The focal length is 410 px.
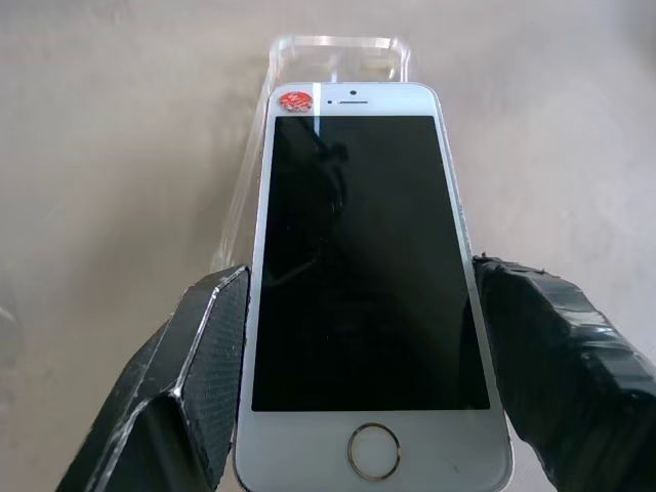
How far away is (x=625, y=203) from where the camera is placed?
0.522ft

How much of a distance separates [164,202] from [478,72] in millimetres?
158

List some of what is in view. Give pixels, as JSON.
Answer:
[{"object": "clear plastic phone case", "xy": [334, 51]}, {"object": "white smartphone", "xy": [364, 265]}]

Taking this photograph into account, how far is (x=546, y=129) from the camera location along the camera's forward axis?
0.586ft

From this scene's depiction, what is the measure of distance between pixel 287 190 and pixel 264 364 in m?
0.051

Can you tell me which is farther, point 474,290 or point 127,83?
point 127,83

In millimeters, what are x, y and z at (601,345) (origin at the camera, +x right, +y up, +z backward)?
(42, -15, -60)

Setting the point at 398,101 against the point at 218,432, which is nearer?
the point at 218,432

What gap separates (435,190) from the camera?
11.5 cm

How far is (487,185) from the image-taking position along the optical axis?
0.538ft

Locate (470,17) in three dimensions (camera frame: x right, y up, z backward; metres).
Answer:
(0.079, 0.122, -0.216)

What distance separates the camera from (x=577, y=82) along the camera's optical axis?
19.2 centimetres

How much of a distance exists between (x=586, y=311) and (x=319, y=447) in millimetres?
55

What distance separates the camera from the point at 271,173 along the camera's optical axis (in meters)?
0.120

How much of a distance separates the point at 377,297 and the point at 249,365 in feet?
0.109

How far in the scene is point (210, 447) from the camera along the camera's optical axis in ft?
0.220

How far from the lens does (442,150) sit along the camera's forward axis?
0.124 metres

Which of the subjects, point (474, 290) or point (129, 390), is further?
point (474, 290)
